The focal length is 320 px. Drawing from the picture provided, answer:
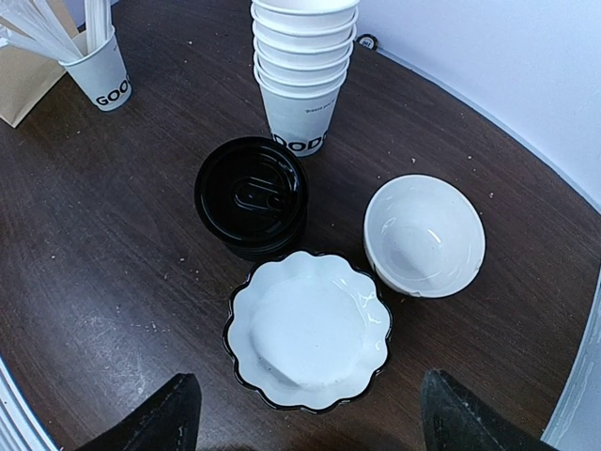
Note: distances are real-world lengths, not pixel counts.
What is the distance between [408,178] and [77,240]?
1.239ft

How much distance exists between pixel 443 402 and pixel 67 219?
1.401 ft

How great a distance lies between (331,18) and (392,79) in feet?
0.902

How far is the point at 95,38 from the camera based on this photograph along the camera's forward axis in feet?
0.998

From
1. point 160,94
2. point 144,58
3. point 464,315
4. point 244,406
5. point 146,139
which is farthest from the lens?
point 144,58

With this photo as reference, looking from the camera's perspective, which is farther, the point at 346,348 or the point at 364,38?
the point at 364,38

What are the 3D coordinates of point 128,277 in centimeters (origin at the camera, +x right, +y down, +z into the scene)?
(-19.0, 5.8, 30.3)

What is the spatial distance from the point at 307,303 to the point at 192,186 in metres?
0.184

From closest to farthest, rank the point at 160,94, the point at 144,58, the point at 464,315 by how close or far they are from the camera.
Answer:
the point at 464,315
the point at 160,94
the point at 144,58

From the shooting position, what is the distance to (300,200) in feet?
0.835

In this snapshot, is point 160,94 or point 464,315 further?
point 160,94

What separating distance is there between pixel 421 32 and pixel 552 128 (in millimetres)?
254

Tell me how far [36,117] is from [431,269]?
0.648 m

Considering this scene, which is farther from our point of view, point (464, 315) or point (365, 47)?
point (365, 47)

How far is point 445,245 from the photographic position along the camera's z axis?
0.298m

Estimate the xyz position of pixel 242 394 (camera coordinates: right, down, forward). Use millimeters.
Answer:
(-58, 159, 264)

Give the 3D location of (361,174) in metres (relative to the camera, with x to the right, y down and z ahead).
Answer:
(0.065, -0.056, 0.361)

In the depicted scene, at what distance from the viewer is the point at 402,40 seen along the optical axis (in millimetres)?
452

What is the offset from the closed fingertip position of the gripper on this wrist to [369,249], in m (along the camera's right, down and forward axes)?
(0.051, -0.033, 0.165)

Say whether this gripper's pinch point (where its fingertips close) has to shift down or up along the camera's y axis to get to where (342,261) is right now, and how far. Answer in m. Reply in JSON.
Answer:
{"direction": "up", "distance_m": 0.021}

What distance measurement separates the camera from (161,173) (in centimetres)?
35.5

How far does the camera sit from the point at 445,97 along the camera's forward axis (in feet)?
1.393

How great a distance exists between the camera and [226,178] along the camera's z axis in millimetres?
252

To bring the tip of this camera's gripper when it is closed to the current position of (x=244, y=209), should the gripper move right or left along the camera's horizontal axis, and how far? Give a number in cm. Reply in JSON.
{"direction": "left", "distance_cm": 5.1}

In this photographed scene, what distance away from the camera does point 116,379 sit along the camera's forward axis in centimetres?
25.9

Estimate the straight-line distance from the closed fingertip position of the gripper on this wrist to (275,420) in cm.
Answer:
20.9

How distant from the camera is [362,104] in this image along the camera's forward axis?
1.335 feet
